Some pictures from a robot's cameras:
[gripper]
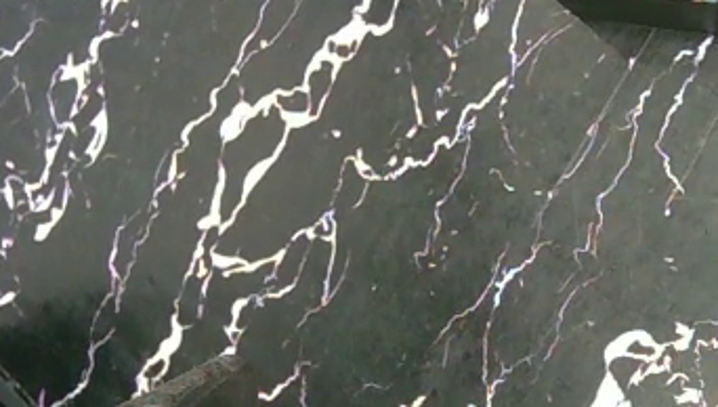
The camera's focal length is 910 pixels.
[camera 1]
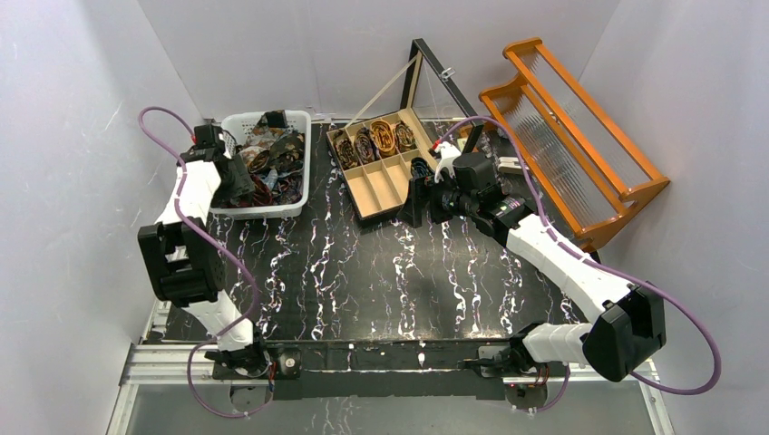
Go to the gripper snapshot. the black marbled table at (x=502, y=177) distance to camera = 14.3 inches
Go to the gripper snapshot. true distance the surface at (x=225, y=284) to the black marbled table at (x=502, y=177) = 5.8 inches
